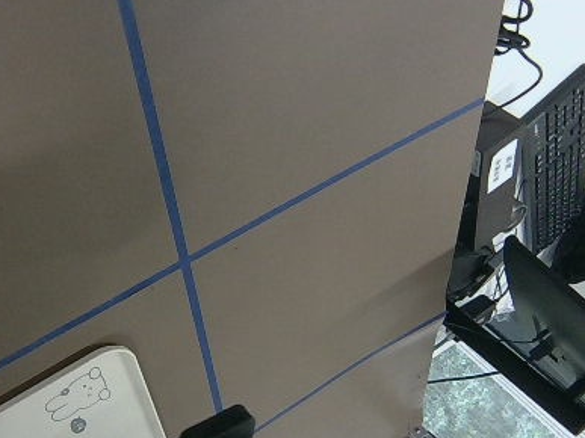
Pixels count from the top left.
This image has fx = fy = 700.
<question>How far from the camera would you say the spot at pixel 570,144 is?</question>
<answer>About 124.4 centimetres from the camera.</answer>
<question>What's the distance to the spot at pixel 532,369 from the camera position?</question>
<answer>About 117.2 centimetres.</answer>
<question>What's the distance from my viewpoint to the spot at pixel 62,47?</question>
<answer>Its depth is about 45.9 centimetres.</answer>
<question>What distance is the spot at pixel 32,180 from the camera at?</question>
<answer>Roughly 50.2 centimetres from the viewpoint.</answer>
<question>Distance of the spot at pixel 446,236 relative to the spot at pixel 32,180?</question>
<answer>I get 61.0 centimetres.</answer>
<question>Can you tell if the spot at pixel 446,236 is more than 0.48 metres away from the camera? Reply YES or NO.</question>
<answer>YES.</answer>
